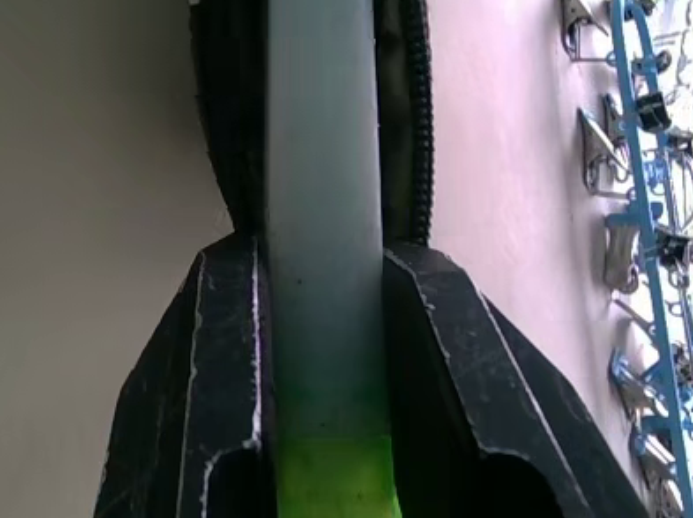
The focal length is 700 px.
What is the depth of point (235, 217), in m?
0.104
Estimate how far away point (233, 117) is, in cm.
10.5
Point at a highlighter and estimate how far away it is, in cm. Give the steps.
Location: (325, 143)
Opposite edges: (269, 246), (380, 238)
Apparent size = sqrt((380 - 269)^2 + (246 - 238)^2) = 111 px
Real size: about 1.4 cm
Depth = focal length * real size / apparent size = 700 * 1.4 / 111 = 8.8 cm
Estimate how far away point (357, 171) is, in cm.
8.8
